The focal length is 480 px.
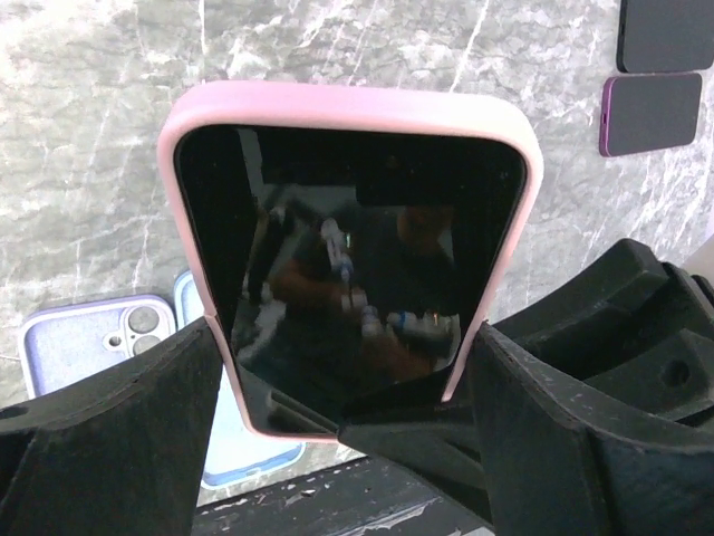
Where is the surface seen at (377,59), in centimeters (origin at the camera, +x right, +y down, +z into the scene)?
(1.4, -13.5, 31.2)

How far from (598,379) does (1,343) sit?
278 mm

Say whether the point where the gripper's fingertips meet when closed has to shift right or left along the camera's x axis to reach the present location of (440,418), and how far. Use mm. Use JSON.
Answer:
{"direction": "right", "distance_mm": 30}

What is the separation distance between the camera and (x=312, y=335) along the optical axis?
138 mm

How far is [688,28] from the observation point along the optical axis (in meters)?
0.453

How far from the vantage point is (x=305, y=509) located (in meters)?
0.375

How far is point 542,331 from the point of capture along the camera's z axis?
0.564 ft

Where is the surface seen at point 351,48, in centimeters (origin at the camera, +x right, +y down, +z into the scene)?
(-0.3, -13.8, 30.2)

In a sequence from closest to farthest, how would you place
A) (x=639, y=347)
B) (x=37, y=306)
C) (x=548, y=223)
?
(x=639, y=347) < (x=37, y=306) < (x=548, y=223)

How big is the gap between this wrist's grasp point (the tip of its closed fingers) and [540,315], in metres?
0.076

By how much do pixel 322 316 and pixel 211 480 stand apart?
0.815 feet

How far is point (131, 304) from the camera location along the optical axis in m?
0.269

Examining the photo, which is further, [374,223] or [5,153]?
[5,153]

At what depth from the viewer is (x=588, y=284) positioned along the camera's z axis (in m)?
0.170

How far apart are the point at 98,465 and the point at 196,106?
6.4 centimetres

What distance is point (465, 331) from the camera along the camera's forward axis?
0.439 feet

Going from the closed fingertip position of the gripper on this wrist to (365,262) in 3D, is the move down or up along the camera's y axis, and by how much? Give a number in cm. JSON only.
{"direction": "up", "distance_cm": 2.0}

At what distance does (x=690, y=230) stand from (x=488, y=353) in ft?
1.884

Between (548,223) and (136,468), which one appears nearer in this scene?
(136,468)

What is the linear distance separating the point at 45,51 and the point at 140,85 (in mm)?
42

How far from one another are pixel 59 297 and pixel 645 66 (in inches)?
19.82

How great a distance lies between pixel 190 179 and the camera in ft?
0.330

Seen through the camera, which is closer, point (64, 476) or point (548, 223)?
point (64, 476)

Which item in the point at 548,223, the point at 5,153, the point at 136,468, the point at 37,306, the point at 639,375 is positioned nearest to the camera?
the point at 136,468

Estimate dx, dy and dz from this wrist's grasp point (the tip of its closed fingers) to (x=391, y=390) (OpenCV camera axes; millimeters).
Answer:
(13, 21, 6)

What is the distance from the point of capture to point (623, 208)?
48.3 centimetres

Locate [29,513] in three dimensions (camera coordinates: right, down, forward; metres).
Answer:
(-0.043, 0.032, 0.063)
